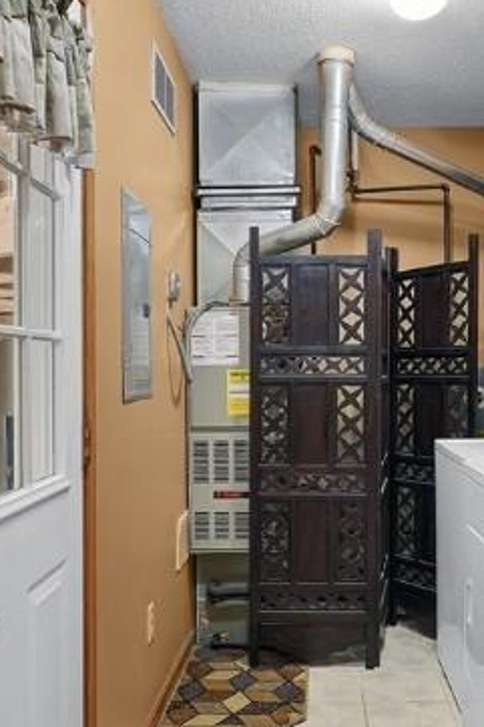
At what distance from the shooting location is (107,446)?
2055 mm

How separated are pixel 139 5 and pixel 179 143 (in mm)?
780

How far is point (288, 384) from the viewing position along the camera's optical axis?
3.12 metres

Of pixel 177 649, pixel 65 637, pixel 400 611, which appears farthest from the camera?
pixel 400 611

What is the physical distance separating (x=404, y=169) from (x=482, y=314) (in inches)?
35.9

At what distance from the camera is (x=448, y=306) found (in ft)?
10.8

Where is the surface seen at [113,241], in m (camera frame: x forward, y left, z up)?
(2.17, 0.36, 0.34)

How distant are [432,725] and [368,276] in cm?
179

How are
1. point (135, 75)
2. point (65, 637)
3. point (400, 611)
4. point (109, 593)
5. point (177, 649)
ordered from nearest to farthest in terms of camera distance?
point (65, 637)
point (109, 593)
point (135, 75)
point (177, 649)
point (400, 611)

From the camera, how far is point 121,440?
222 cm

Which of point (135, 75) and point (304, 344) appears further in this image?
point (304, 344)

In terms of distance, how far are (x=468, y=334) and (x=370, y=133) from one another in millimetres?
1117

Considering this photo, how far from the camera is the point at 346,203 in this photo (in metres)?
3.62

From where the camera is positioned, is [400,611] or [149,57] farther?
[400,611]

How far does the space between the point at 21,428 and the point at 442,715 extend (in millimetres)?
1889

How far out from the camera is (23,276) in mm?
1564

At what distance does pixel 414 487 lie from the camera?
337cm

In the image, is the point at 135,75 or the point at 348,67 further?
the point at 348,67

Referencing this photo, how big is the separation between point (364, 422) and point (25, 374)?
1.79 metres

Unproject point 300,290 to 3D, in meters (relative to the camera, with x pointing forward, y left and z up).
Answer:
(3.13, -0.26, 0.30)

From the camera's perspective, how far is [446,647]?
2.69 m

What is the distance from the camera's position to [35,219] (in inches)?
64.1

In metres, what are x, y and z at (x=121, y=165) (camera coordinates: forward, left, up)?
(2.30, 0.35, 0.58)
